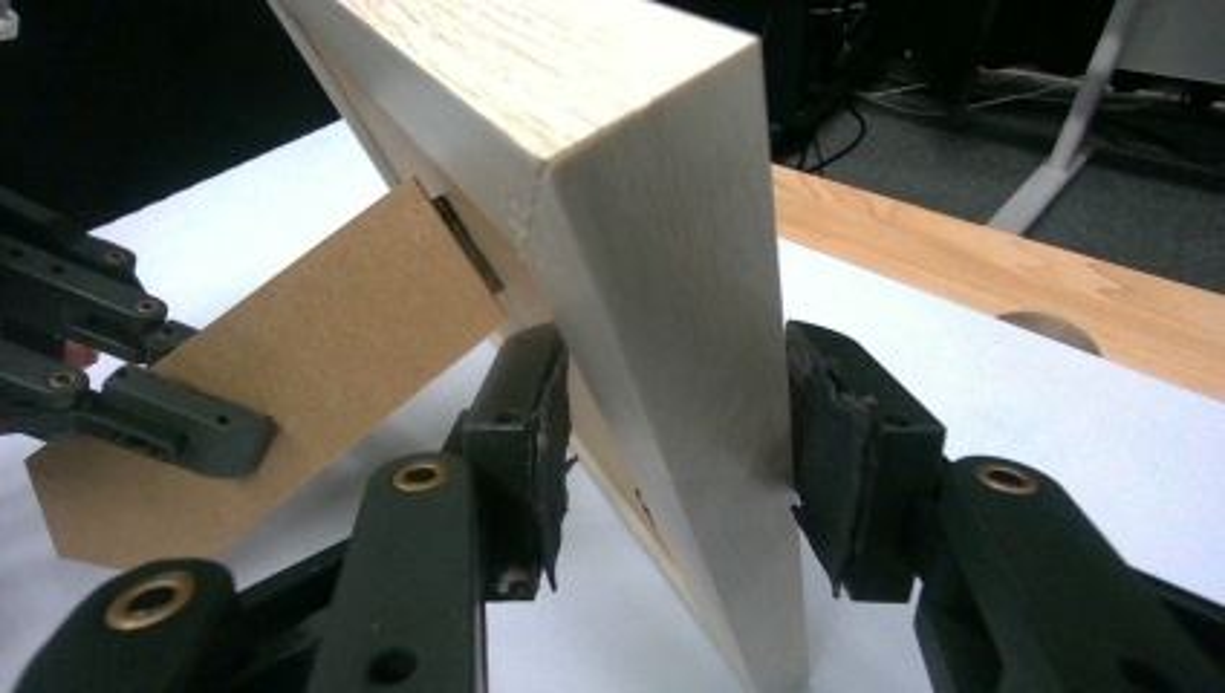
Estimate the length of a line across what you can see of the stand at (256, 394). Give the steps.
Physical size: about 5.4 cm
Endpoints: (209, 331), (315, 472)
Apparent size = sqrt((315 - 209)^2 + (472 - 331)^2) = 176 px
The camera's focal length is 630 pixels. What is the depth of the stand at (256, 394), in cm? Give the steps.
Depth = focal length * physical size / apparent size = 630 * 5.4 / 176 = 19.3 cm
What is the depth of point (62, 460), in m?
0.203
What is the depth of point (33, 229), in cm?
20.2
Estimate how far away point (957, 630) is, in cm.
6.4
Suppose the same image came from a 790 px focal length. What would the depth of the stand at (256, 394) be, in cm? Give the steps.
Depth = focal length * physical size / apparent size = 790 * 5.4 / 176 = 24.2 cm
